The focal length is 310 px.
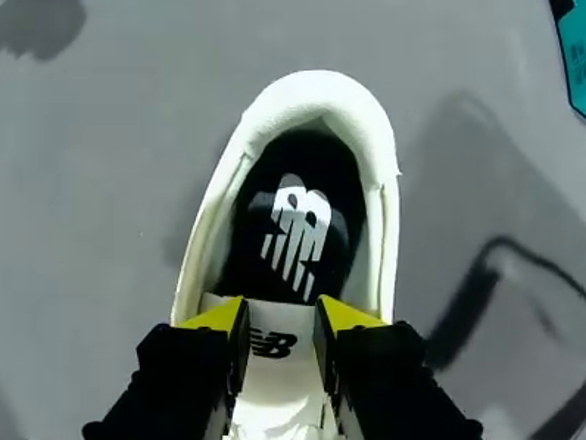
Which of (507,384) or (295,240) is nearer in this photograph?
(295,240)

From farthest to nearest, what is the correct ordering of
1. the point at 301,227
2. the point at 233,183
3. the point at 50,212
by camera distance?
the point at 50,212 > the point at 301,227 > the point at 233,183

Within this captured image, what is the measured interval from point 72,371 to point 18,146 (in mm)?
195

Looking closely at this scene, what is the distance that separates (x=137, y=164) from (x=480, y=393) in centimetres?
31.8

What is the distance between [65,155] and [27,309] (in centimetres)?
13.5

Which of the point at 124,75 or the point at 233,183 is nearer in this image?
the point at 233,183

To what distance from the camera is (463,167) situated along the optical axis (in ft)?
0.662

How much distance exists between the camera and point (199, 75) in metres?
0.197

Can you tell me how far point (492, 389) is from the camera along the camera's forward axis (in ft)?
0.637

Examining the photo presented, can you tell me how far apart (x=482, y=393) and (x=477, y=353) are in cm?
4.3

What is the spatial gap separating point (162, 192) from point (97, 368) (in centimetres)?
14.7

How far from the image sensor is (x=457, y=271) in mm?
198

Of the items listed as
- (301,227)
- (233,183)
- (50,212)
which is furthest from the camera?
(50,212)

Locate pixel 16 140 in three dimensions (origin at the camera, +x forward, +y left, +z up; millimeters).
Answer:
(188, 243, 62)

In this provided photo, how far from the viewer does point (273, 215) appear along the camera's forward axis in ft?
0.495

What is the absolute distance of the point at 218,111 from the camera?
19.7 centimetres

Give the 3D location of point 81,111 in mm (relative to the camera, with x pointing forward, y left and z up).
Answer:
(192, 165, 81)

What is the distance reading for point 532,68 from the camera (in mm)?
211

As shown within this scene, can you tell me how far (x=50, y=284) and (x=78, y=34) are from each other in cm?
21.8

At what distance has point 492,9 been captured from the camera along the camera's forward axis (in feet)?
0.699

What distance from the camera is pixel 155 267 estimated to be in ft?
0.622

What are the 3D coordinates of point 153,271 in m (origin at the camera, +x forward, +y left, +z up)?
(0.189, 0.091, -0.036)

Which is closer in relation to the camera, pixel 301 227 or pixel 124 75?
pixel 301 227
